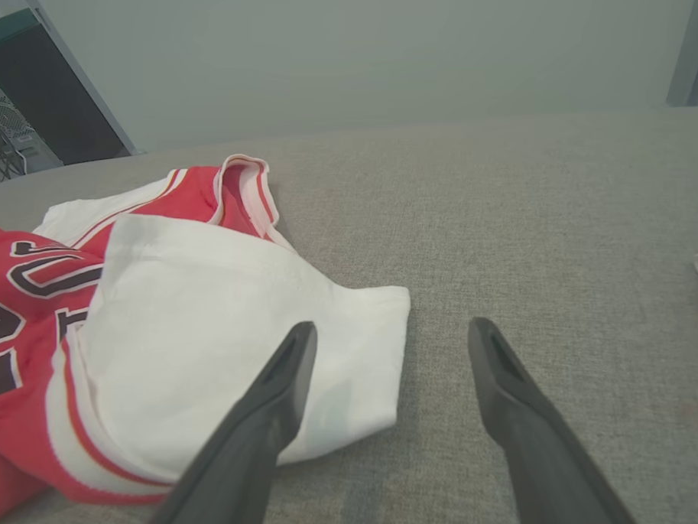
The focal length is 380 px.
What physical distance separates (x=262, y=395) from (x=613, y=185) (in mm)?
215

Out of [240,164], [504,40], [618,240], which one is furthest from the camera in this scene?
[504,40]

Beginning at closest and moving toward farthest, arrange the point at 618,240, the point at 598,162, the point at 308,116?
the point at 618,240, the point at 598,162, the point at 308,116

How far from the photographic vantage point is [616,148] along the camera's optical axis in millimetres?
222

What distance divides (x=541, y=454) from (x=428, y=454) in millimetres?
66

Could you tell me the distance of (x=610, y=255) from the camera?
16.0 cm

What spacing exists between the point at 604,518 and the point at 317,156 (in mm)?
296

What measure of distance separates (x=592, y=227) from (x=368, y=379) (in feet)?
0.448

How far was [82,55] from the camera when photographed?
60.3cm

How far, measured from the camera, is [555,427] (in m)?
0.067

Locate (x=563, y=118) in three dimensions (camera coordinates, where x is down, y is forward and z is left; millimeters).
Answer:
(-107, 266, -161)

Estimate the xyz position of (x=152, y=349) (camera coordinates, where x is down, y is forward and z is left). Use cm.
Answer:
(2.8, 12.6, 6.3)

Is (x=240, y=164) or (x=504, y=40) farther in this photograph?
(x=504, y=40)

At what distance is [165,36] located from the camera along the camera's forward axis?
0.560 m

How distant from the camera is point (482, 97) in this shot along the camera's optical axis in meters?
0.518

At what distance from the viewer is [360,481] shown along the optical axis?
12.2 centimetres

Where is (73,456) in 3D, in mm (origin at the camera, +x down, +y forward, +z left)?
(55, 111, 78)

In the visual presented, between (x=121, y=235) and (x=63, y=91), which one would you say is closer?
(x=121, y=235)

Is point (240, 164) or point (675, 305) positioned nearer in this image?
point (675, 305)

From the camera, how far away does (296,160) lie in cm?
31.4

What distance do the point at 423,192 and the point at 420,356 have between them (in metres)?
0.118

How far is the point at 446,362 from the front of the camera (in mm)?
144
